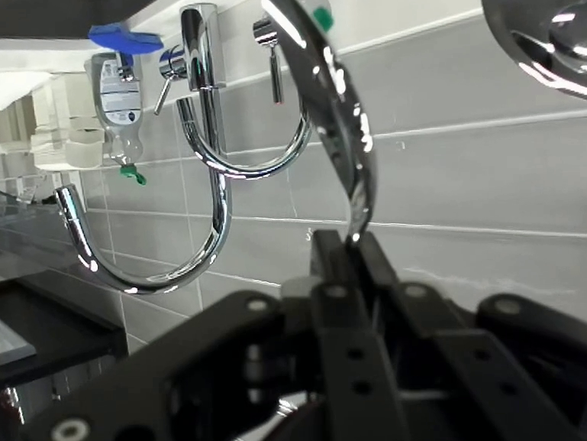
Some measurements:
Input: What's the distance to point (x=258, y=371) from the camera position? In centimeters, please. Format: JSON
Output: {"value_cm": 12.2}
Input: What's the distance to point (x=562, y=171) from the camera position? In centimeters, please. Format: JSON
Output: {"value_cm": 50.4}
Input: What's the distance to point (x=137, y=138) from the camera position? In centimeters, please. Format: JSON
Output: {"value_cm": 105.5}
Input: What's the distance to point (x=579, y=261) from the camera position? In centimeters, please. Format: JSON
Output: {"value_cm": 50.8}
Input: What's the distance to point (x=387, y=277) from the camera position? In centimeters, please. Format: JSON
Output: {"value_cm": 14.0}
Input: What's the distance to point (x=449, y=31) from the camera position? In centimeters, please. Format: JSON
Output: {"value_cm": 55.5}
